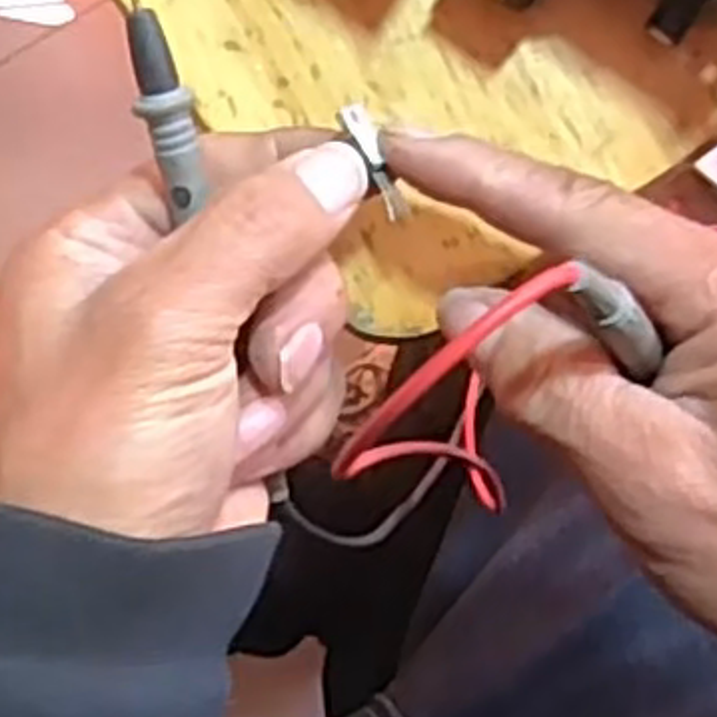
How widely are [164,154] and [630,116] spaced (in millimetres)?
121

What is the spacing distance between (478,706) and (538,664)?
1.18 inches

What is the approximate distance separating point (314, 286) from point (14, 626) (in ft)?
0.316

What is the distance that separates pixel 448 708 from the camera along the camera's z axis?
527 mm

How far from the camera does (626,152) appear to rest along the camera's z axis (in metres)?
0.326

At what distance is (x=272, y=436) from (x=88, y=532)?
0.187 feet

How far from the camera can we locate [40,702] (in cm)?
26.2

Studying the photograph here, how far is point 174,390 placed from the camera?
0.879ft

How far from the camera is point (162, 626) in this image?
0.277 metres

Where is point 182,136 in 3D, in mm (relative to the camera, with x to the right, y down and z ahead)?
(-40, -51, 291)

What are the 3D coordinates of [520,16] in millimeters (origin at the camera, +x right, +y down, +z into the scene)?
(42, -89, 325)

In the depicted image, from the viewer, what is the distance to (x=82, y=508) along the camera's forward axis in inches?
10.39

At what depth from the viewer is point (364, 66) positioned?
12.99 inches

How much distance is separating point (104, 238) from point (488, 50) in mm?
110

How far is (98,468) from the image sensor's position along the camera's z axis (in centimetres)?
26.4

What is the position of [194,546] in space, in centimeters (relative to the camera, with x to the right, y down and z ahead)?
(-3.4, 3.9, 27.7)

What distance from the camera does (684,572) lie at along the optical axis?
0.278m
